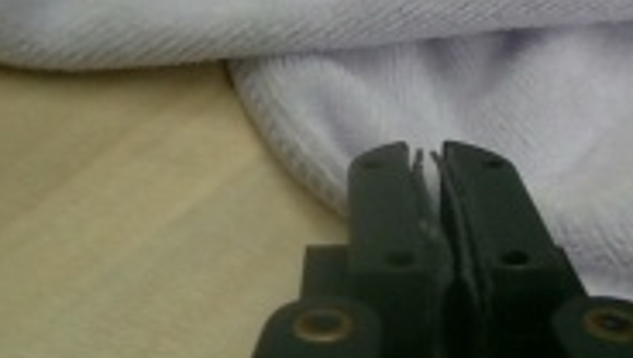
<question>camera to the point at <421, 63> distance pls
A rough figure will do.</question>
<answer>about 140 mm</answer>
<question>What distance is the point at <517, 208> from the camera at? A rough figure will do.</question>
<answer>about 87 mm</answer>
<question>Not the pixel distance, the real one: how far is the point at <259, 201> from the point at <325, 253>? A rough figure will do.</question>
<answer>about 41 mm</answer>
